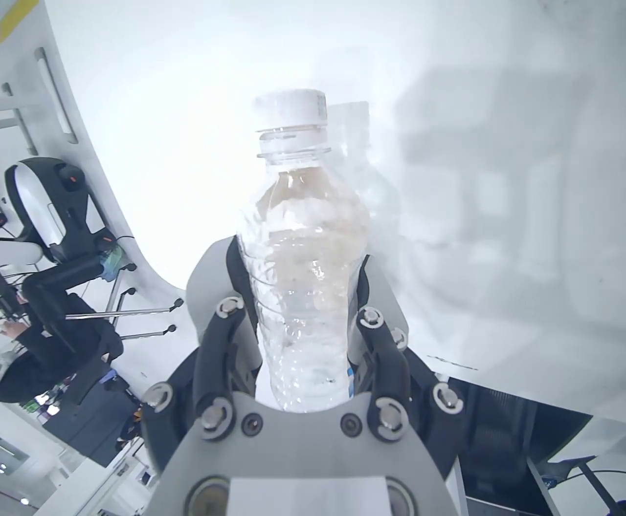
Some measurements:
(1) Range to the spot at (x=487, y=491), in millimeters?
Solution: 536 millimeters
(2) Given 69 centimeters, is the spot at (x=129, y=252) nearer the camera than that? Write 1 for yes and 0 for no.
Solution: 0
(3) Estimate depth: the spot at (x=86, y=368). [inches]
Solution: 50 inches
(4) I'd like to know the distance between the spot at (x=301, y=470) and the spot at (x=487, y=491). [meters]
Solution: 0.88 meters
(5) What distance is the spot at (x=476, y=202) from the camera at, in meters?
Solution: 0.12 meters
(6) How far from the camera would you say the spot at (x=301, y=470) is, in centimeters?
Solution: 5 centimeters
